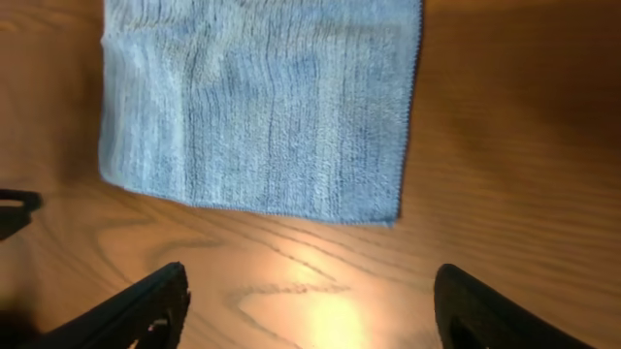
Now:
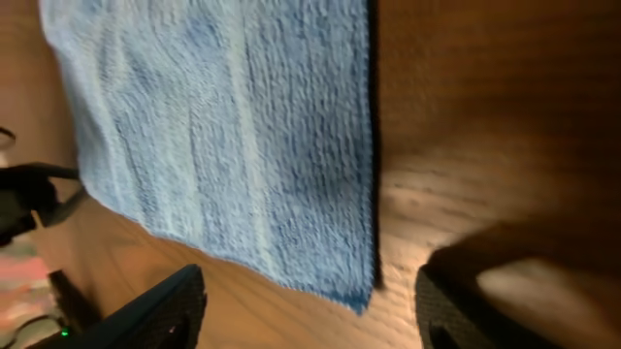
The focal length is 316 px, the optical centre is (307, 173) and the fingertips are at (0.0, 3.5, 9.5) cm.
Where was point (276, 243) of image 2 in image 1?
[336, 191]
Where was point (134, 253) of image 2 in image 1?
[138, 233]
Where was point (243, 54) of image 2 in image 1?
[340, 82]
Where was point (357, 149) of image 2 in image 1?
[400, 137]
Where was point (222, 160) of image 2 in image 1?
[293, 144]
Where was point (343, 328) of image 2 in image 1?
[371, 248]
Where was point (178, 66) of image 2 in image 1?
[271, 81]
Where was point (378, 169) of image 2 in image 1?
[410, 148]
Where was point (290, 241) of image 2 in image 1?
[346, 190]
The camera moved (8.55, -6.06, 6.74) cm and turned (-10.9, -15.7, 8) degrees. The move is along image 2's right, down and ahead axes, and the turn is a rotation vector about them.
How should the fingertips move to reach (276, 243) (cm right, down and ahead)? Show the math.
Match in image 1: (336, 191)
Lens distortion: small
Without the rotation = (336, 191) rotated by (10.9, 15.7, -8) degrees = (427, 119)
Shift in x = 427 − 276 = 151 px
Pixels from centre = 427 − 307 = 120 px
Depth = (focal length × move right − pixels from centre × move ahead) / shift = (316 × 8.55 − 120 × 6.74) / 151 = (2701.8 − 808.8) / 151 = 1893 / 151 = 12.5 cm
Right of the camera = (x − centre x) × depth / focal length = (276 − 307) × 12.5 / 316 = -1.2 cm
Down from the camera = (y − centre y) × depth / focal length = (243 − 173) × 12.5 / 316 = 2.8 cm
Offset = (right, down, depth) − fingertips = (-1.2, 2.8, 12.5) − (0.0, 3.5, 9.5) = (-1.2, -0.7, 3.0) cm
Between the fingers? no
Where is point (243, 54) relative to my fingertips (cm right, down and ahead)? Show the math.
Match in image 1: (340, 82)
Lens distortion: small
Without the rotation = (340, 82) rotated by (10.9, 15.7, -8) degrees = (419, -8)
Shift in x = 419 − 243 = 176 px
Pixels from centre = 419 − 307 = 112 px
Depth = (focal length × move right − pixels from centre × move ahead) / shift = (316 × 8.55 − 112 × 6.74) / 176 = (2701.8 − 754.88) / 176 = 1946.92 / 176 = 11.1 cm
Right of the camera = (x − centre x) × depth / focal length = (243 − 307) × 11.1 / 316 = -2.2 cm
Down from the camera = (y − centre y) × depth / focal length = (54 − 173) × 11.1 / 316 = -4.2 cm
Offset = (right, down, depth) − fingertips = (-2.2, -4.2, 11.1) − (0.0, 3.5, 9.5) = (-2.2, -7.7, 1.6) cm
Between the fingers? no
